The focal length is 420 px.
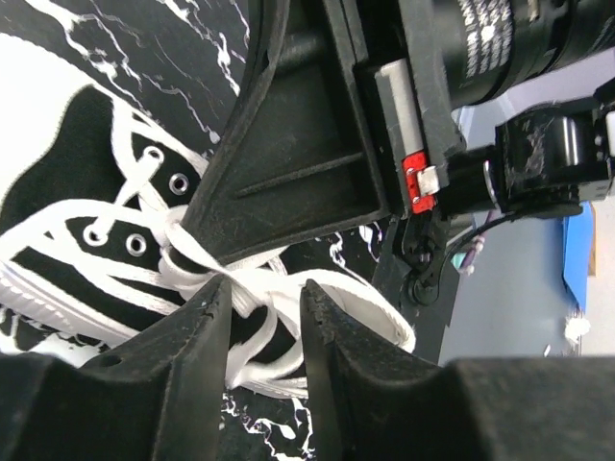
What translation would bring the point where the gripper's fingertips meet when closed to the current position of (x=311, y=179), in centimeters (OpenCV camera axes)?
(1.7, -3.8, 0.4)

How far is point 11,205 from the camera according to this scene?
134 millimetres

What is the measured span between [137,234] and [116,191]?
2.0 centimetres

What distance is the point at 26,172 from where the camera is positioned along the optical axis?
0.139m

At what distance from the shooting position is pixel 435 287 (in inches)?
16.16

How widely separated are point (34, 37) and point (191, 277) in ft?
0.454

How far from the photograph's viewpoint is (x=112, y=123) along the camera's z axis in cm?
15.9

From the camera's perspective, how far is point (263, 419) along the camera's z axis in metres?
0.249

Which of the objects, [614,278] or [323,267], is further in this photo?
[614,278]

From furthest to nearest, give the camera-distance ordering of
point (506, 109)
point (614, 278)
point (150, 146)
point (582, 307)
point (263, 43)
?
point (614, 278) > point (582, 307) > point (506, 109) > point (150, 146) > point (263, 43)

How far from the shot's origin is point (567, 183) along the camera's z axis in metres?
0.327

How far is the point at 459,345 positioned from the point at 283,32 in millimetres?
399

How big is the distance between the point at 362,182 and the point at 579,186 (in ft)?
0.850

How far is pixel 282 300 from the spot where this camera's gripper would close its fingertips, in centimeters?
3.0

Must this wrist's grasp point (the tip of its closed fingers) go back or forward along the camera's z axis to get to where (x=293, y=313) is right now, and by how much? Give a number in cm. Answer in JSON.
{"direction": "forward", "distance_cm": 3.2}

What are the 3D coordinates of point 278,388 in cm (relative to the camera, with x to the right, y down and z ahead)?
(-1.5, 8.1, 21.1)

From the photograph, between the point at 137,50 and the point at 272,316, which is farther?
the point at 137,50

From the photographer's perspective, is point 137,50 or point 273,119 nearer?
point 273,119

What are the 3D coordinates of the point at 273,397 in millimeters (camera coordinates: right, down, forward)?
(-21, 102, 251)

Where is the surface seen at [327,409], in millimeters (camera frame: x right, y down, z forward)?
(4, 36, 83)

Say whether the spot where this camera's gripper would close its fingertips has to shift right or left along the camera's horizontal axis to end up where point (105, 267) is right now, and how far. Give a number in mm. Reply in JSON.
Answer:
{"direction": "left", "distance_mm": 61}

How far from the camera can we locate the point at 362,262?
1.117 feet

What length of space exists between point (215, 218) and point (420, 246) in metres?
0.285

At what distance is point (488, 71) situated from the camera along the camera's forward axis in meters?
0.148

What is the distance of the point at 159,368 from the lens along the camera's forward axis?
0.216 ft

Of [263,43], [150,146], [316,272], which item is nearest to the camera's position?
[263,43]

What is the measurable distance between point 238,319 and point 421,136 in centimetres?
10.5
